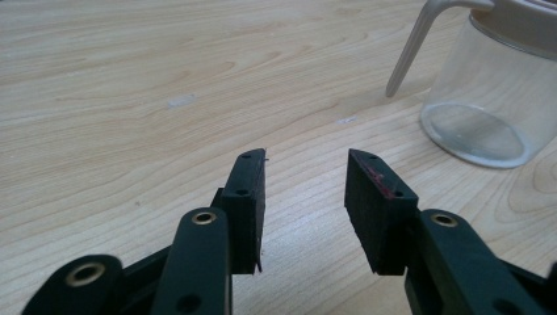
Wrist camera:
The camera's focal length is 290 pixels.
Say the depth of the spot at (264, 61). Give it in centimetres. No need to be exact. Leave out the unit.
27

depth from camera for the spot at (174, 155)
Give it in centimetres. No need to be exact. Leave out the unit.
18

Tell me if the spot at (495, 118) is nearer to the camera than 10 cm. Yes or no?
no

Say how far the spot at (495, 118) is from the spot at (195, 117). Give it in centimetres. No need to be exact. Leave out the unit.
19

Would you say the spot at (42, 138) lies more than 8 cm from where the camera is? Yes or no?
yes

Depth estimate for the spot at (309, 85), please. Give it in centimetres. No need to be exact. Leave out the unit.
24

